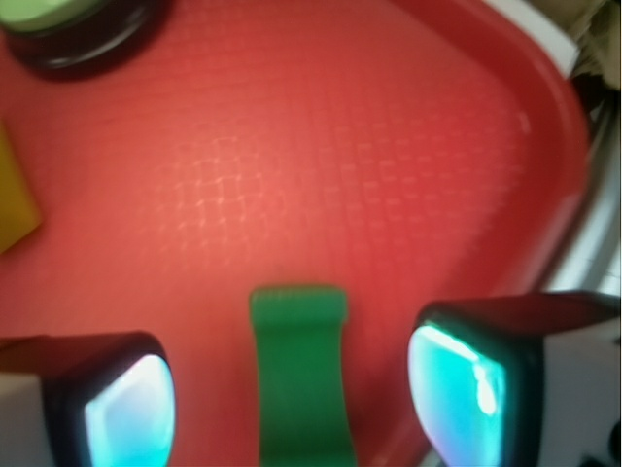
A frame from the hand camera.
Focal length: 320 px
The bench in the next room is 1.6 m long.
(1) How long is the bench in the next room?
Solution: 1.6 m
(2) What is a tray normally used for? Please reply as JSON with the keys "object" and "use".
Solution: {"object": "tray", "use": "holding and carrying items"}
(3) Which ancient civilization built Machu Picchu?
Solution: The Inca
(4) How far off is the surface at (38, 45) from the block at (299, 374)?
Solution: 6.6 inches
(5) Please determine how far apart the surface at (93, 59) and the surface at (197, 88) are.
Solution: 1.9 inches
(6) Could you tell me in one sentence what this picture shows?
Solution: A gripper's two fingers reach over a textured red tray holding a green object, with part of a yellow object and a dark round item with a pale green top at the left side.
